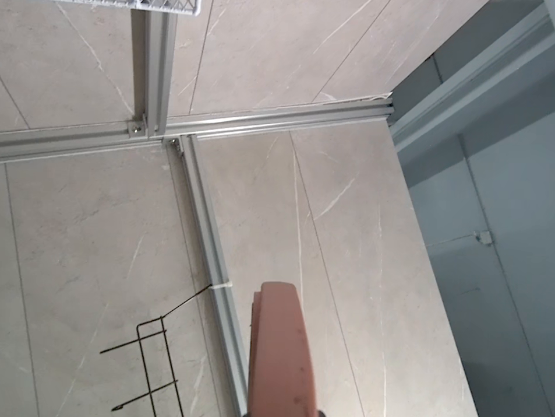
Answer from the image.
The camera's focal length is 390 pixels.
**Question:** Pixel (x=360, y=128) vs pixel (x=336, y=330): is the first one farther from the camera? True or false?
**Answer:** True

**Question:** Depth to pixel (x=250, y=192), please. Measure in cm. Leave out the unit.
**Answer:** 76.3

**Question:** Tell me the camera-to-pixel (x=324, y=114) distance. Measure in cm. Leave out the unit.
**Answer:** 84.2

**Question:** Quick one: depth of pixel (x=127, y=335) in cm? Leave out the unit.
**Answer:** 63.5

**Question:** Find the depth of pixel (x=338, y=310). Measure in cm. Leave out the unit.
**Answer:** 75.9

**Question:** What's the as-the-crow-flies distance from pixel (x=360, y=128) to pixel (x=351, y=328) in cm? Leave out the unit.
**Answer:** 41.2

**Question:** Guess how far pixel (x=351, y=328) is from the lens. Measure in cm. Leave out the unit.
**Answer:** 75.8

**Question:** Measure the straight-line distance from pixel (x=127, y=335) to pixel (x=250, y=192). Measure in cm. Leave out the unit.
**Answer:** 31.9

